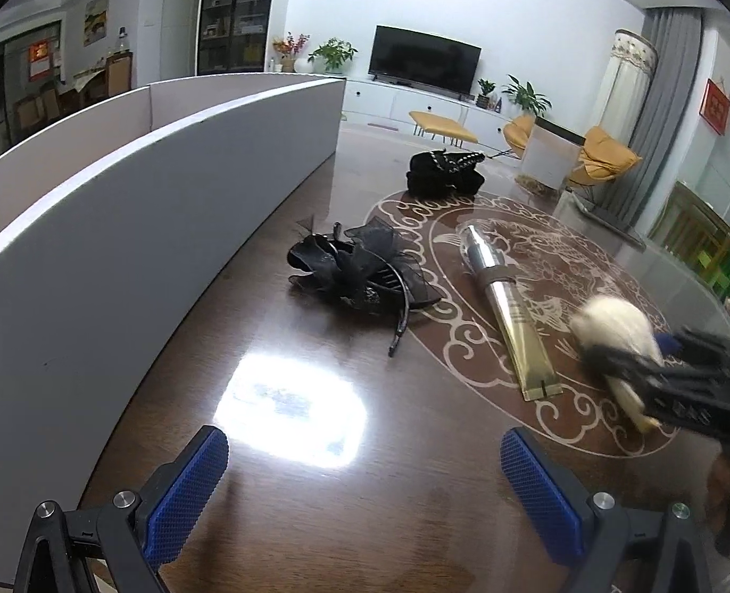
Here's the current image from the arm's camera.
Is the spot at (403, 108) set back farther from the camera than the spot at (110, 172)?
Yes

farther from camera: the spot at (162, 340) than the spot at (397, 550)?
Yes

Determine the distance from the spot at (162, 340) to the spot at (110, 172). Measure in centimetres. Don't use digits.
Ten centimetres

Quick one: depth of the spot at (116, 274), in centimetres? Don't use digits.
Eleven centimetres

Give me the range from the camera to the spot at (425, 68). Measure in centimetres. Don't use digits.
Two hundred thirty-two centimetres

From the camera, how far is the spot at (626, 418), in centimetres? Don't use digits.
Seventeen centimetres

